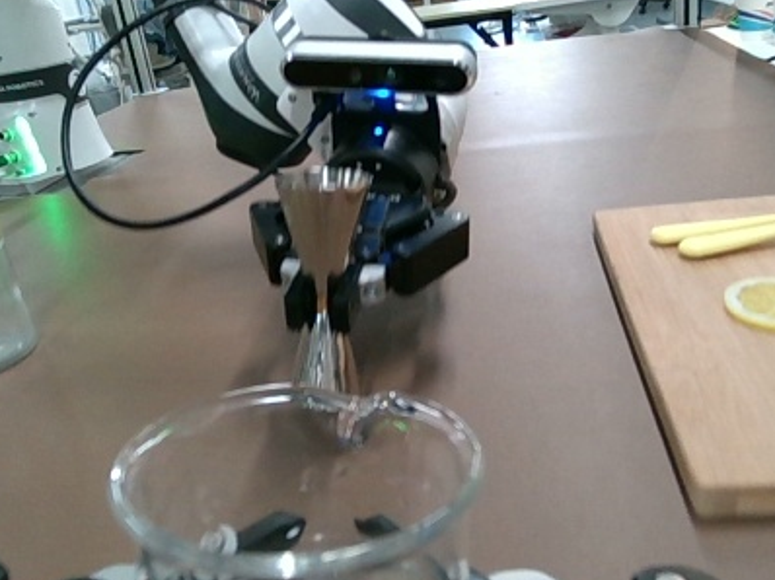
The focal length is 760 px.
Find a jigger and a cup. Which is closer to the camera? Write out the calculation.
Jigger: pixel (320, 197), depth ≈ 31.9 cm
Cup: pixel (291, 514), depth ≈ 15.7 cm
Comparison: 15.7 < 31.9
Closer: cup
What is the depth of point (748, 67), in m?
1.090
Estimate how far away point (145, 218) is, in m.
0.810
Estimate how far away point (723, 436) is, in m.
0.330
